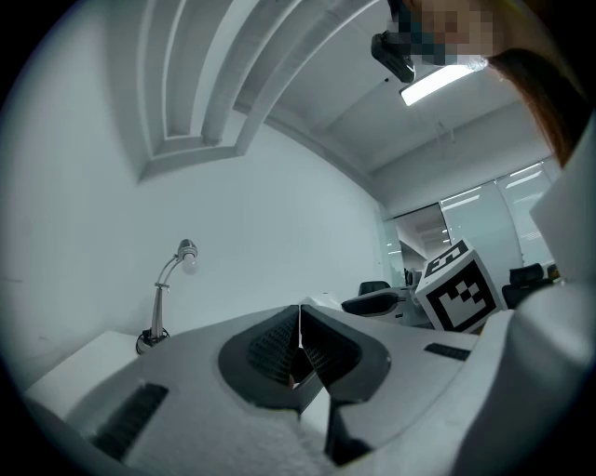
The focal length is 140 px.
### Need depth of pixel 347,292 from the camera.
Close to 114.8 centimetres.

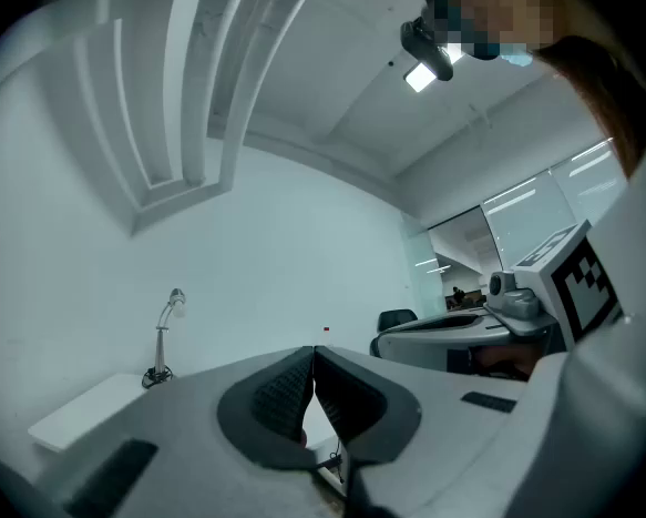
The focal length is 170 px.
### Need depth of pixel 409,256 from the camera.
Close to 193.8 centimetres.

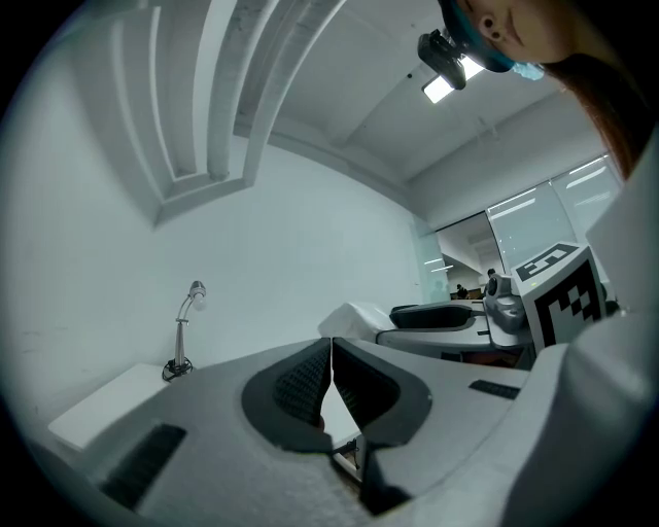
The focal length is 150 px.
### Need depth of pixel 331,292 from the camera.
Close to 104.6 centimetres.

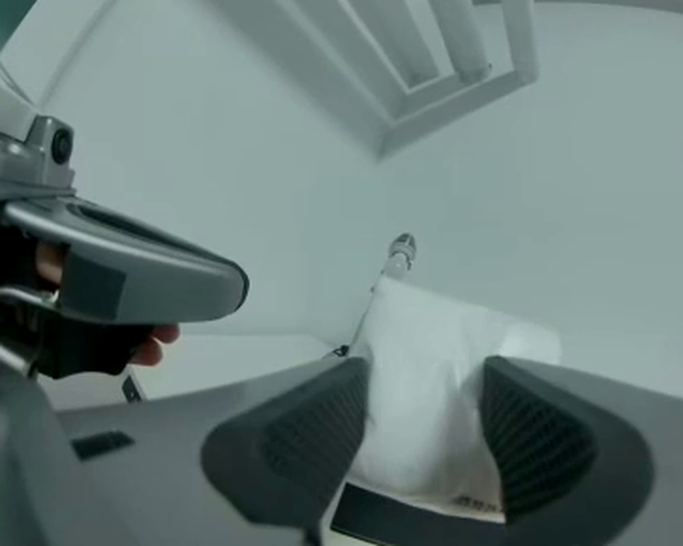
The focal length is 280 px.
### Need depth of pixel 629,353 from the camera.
Close to 46.0 centimetres.

